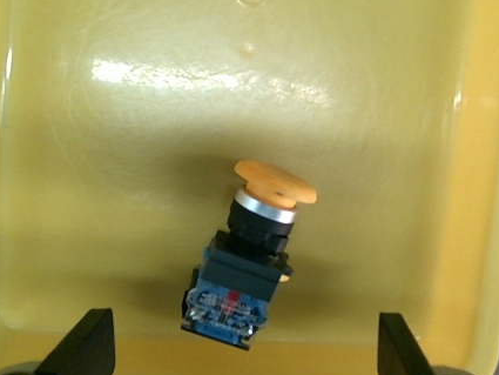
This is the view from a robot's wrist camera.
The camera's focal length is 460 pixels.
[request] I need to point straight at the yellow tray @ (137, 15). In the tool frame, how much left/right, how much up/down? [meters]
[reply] Left 0.054 m, up 0.119 m
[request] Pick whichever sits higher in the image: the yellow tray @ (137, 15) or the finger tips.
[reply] The yellow tray @ (137, 15)
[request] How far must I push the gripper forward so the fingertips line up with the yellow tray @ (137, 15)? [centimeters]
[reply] 5.9 cm
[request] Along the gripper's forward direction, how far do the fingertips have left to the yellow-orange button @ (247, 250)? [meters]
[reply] 0.037 m
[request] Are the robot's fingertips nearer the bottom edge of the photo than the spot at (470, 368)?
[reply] No
